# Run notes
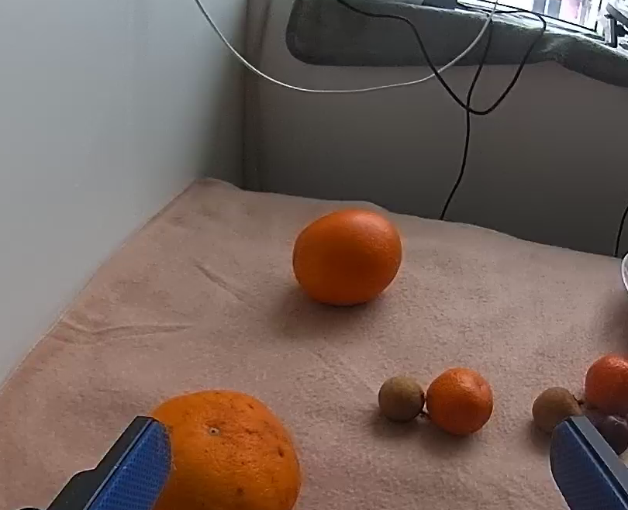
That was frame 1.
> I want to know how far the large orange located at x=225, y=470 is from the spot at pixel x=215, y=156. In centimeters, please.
roughly 41 cm
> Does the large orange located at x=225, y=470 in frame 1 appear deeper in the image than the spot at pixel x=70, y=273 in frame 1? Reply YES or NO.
NO
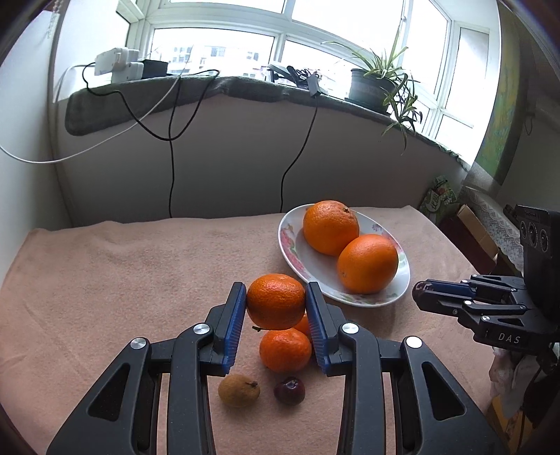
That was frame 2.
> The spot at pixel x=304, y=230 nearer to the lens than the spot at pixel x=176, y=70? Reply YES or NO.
YES
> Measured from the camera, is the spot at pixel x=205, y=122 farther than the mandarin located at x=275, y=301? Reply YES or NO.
YES
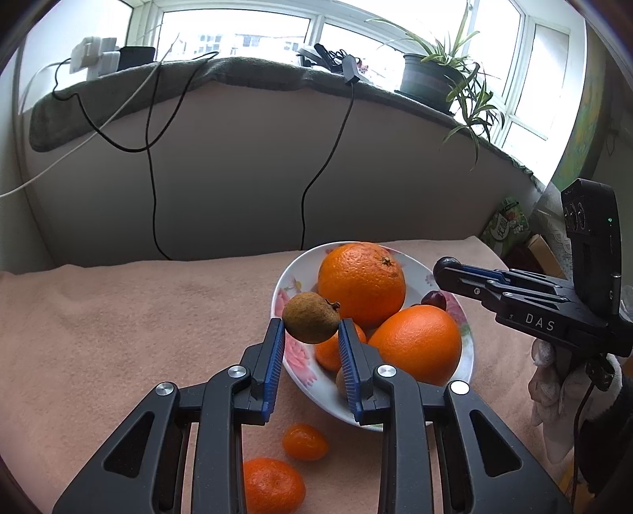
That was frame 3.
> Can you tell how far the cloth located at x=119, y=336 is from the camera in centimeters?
roughly 14 cm
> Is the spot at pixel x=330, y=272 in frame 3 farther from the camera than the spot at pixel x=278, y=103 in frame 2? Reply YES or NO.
NO
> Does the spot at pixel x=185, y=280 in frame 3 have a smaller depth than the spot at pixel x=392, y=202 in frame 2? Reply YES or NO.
YES
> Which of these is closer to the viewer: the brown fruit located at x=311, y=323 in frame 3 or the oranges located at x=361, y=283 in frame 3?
the brown fruit
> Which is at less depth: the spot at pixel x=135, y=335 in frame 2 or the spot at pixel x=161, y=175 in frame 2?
the spot at pixel x=135, y=335 in frame 2
